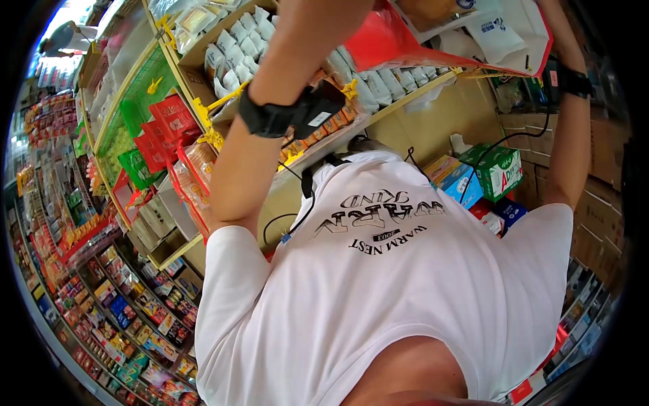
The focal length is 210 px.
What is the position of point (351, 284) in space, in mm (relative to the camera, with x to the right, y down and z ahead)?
(29, 89, 182)

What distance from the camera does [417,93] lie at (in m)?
0.552

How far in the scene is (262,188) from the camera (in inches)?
9.55

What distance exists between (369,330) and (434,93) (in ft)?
2.720

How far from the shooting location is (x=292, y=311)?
169 mm

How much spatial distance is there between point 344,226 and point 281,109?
0.540 feet

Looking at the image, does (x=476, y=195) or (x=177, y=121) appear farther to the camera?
(x=476, y=195)

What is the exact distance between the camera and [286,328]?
0.156m

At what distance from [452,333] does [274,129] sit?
0.777 ft

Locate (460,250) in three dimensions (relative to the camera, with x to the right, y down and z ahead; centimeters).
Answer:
(14.6, 6.2, 17.5)

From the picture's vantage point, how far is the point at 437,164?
4.168 ft

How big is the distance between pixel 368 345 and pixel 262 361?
96mm

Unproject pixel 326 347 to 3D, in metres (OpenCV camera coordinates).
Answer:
(0.005, 0.132, 0.138)

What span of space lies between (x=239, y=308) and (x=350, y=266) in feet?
0.414

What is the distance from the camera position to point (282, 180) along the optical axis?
582 millimetres

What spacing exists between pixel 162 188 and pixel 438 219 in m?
0.954

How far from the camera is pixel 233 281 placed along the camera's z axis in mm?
197

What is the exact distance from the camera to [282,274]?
21.4 cm

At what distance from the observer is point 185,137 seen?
64.1 centimetres
